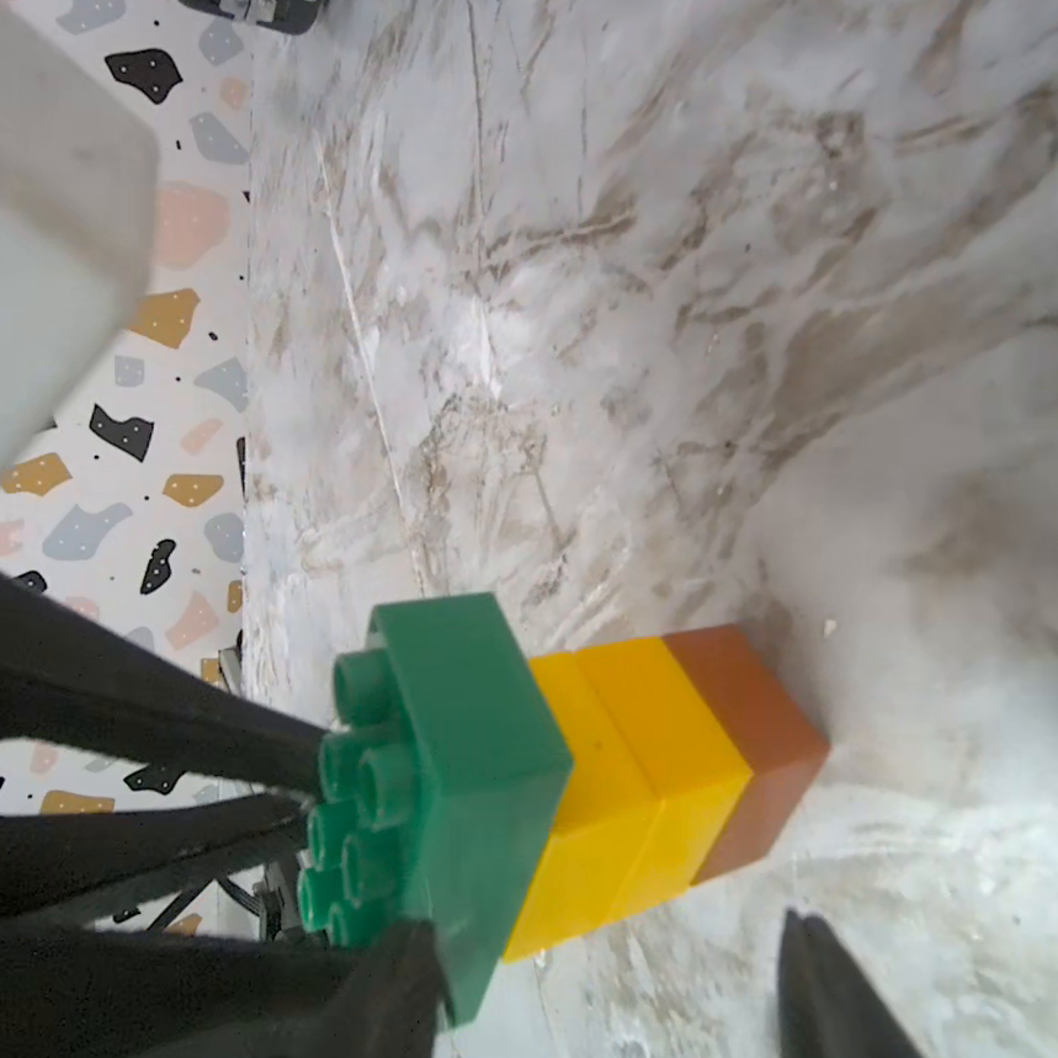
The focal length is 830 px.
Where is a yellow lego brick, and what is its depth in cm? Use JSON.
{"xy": [687, 758], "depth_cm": 13.7}
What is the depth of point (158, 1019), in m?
0.09
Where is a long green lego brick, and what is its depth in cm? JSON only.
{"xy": [450, 753], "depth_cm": 10.3}
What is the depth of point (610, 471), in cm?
20.5
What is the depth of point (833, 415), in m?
0.15
